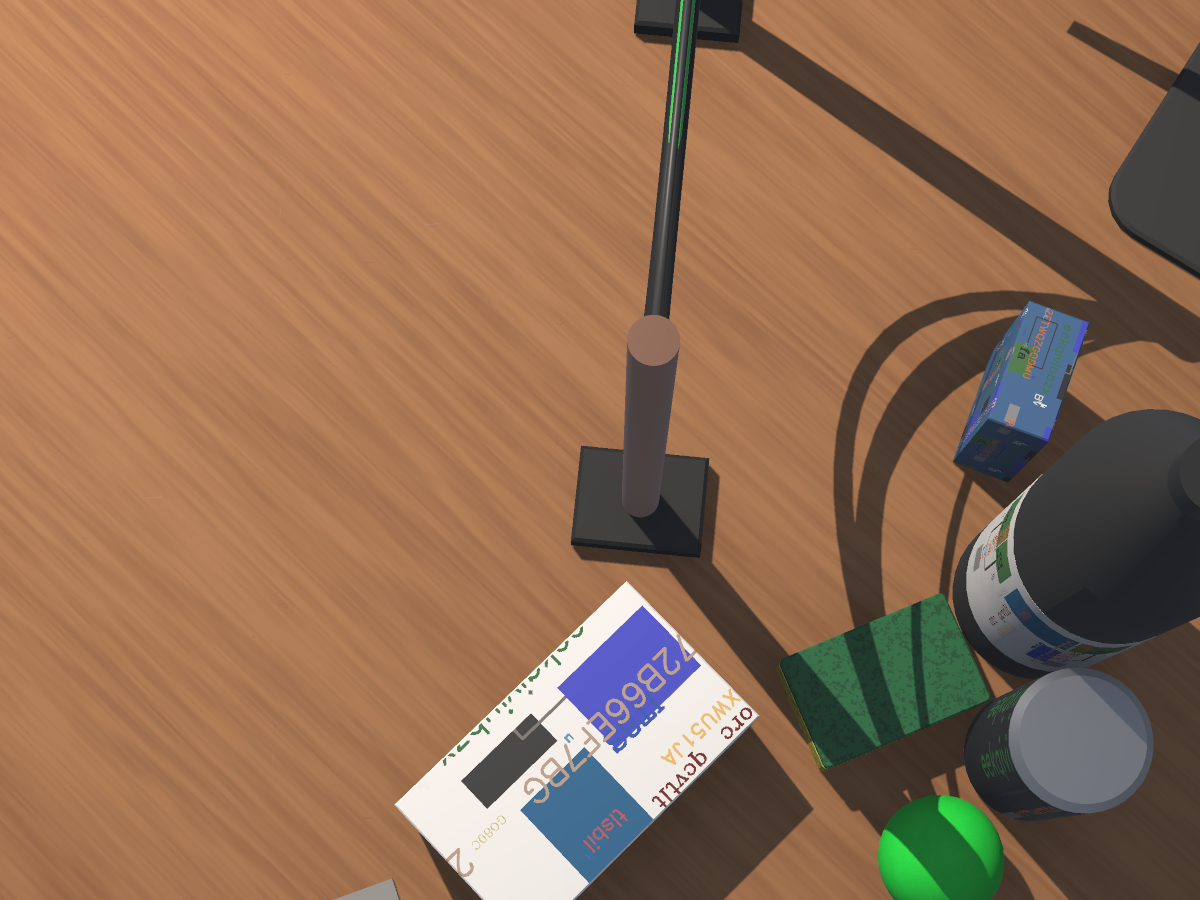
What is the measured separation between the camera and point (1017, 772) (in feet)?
2.862

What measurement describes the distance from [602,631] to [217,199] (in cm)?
33.2

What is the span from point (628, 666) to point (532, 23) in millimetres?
378

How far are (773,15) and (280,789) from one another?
50.4 centimetres

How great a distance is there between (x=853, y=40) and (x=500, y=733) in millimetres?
439

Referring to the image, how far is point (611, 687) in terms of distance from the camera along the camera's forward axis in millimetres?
936

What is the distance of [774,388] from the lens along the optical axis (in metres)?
1.033

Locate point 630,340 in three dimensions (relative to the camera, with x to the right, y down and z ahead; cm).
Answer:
(1.1, -4.1, 70.9)

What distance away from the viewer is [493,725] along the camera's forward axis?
3.057ft

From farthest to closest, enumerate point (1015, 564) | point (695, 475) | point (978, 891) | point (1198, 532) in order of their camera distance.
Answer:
point (695, 475) → point (978, 891) → point (1015, 564) → point (1198, 532)

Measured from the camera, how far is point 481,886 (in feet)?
3.002

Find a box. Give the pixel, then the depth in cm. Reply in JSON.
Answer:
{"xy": [1021, 392], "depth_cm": 93.0}

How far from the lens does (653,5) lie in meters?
1.066

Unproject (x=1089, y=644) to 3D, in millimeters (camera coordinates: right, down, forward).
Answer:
(219, 87, 857)

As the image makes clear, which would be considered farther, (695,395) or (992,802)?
(695,395)

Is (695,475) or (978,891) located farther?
(695,475)

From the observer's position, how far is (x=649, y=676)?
937 millimetres

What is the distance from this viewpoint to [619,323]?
1041 mm
